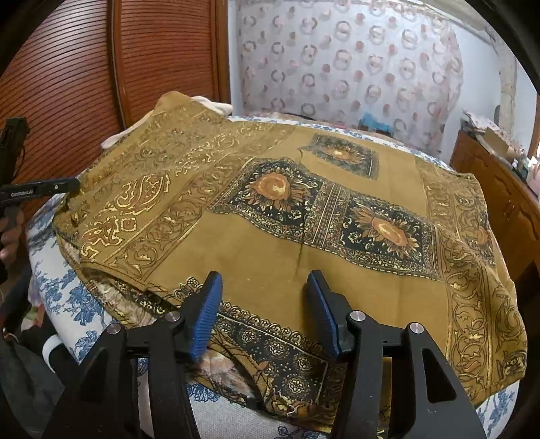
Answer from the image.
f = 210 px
From the viewpoint of this photo, the spot at (315,69) is 1.54 m away.
Seen from the camera, of the spot at (199,319) and the spot at (218,168) the further one is the spot at (218,168).
Of the spot at (409,198) and the spot at (285,125), nearest the camera position is the spot at (409,198).
The estimated depth of the spot at (237,168) from the camera is 0.21 m.
The camera is separated from the spot at (408,206) by 0.16 m.
